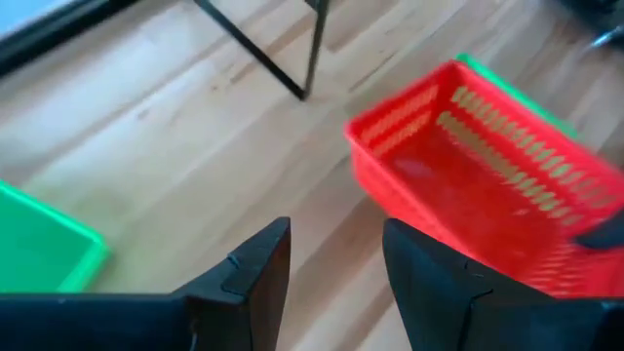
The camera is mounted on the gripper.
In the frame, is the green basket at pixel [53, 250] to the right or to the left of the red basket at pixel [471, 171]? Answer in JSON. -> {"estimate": "left"}
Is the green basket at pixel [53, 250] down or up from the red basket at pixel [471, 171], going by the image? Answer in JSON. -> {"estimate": "down"}
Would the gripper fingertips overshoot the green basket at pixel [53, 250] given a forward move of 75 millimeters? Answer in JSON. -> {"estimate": false}
